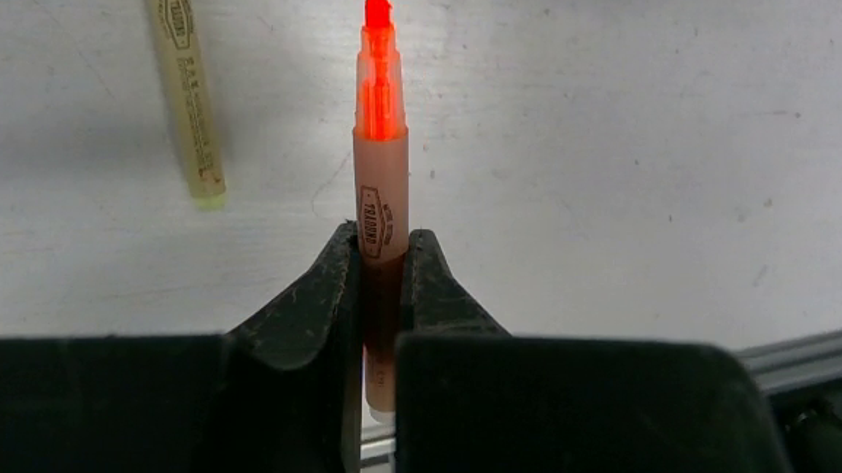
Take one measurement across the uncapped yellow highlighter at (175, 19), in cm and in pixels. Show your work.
Actual span ≈ 1.1 cm
Endpoints: (153, 23), (193, 16)
Span in pixels = √((193 − 153)² + (23 − 16)²) = 41 px
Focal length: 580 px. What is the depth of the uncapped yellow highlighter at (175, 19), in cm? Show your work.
Distance = focal length × actual span ÷ span in pixels = 580 × 1.1 ÷ 41 = 15.6 cm
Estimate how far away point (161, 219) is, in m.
0.193
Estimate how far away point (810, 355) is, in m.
0.383
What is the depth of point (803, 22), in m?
0.245
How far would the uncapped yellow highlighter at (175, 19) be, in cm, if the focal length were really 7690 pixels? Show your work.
Distance = focal length × actual span ÷ span in pixels = 7690 × 1.1 ÷ 41 = 206.3 cm
